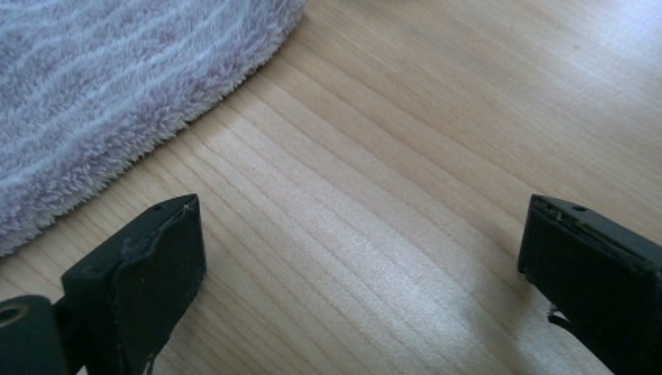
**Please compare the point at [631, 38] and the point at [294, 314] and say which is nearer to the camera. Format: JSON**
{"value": "point at [294, 314]"}

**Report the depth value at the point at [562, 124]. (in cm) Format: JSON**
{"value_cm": 12.3}

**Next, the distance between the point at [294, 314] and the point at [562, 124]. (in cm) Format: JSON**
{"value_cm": 11.5}

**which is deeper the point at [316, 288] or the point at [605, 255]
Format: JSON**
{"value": "point at [316, 288]"}

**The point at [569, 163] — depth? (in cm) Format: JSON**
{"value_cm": 11.6}

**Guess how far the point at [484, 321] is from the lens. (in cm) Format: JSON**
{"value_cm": 9.5}

